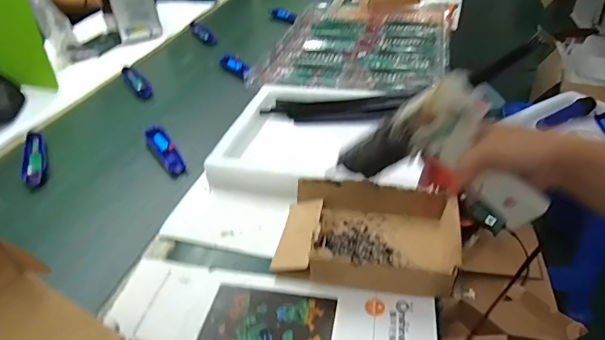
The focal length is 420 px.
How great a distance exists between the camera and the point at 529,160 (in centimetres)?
38.0

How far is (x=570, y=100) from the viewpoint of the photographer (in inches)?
43.70

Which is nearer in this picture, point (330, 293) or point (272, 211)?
point (330, 293)

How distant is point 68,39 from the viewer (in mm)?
1087

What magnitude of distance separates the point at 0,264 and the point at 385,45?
36.28 inches

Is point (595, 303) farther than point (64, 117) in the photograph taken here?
Yes

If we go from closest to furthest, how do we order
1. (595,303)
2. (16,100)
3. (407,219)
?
(407,219), (16,100), (595,303)

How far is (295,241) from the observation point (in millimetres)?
545

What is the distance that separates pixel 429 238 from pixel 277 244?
196 millimetres

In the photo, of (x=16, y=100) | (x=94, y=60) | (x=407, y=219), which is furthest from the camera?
(x=94, y=60)

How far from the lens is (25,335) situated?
1.232 feet

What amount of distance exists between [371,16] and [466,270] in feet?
2.401

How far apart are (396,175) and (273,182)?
0.662 feet

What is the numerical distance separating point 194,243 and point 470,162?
36.7 centimetres

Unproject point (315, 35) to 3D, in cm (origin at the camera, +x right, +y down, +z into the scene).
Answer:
(3.4, -35.2, 110.3)

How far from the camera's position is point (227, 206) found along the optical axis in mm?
614

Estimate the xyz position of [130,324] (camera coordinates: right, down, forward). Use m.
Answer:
(-0.193, 0.173, 0.471)

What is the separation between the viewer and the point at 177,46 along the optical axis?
1189mm

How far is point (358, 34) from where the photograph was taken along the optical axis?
1.106 m

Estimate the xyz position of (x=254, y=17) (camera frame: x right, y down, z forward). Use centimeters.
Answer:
(-20.7, -65.6, 180.5)

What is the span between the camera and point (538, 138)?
0.374 metres

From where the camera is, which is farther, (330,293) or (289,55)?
(289,55)

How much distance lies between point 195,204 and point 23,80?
60.8cm
